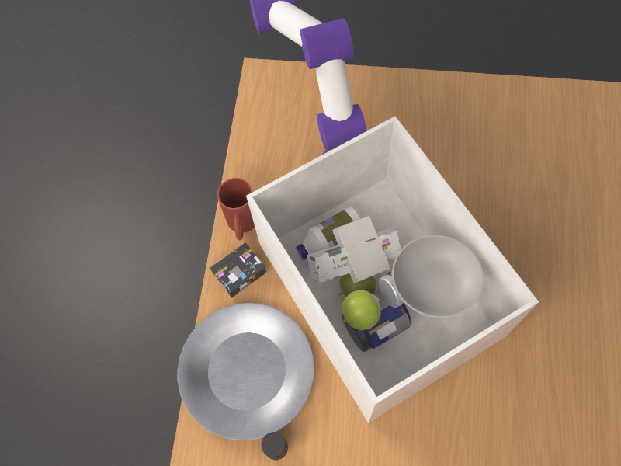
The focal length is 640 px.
camera-to-cylinder at <274, 446> distance - 4 feet
camera depth of the box at <238, 269> - 4 feet
the mug at <235, 199> depth from viewpoint - 4 feet
the spot at <206, 325> depth from viewpoint - 4 feet
